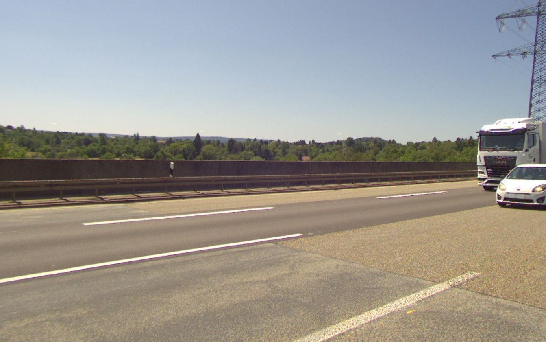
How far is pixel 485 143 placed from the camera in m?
21.5

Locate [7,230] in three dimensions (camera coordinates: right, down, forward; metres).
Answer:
(-5.39, 1.16, 8.26)

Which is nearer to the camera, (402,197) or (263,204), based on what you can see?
(263,204)

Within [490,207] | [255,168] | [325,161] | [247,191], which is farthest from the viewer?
[325,161]

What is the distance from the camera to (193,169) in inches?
698

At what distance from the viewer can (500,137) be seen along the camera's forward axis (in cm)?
2228

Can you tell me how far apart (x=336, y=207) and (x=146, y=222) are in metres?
6.09

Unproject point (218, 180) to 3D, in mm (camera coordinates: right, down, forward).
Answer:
(-2299, 362, 17270)

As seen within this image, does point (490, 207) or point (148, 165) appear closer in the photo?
point (490, 207)

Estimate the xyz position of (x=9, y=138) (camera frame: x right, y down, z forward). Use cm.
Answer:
(-1280, -154, 1960)

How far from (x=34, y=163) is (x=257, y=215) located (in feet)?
27.1

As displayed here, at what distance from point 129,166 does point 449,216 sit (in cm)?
1161

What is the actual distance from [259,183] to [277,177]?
3.98 feet

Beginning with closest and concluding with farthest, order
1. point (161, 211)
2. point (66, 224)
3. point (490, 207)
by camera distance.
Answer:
point (66, 224), point (161, 211), point (490, 207)

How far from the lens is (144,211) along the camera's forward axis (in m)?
11.6

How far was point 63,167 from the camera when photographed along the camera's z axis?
14302 mm

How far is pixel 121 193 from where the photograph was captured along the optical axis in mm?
15284

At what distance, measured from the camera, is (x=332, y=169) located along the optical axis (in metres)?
23.8

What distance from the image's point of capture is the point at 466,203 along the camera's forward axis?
1466 centimetres

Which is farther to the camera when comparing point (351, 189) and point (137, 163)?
point (351, 189)

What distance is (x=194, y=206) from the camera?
42.1 ft

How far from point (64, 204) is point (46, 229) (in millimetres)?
4749

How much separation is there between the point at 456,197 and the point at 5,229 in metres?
15.7
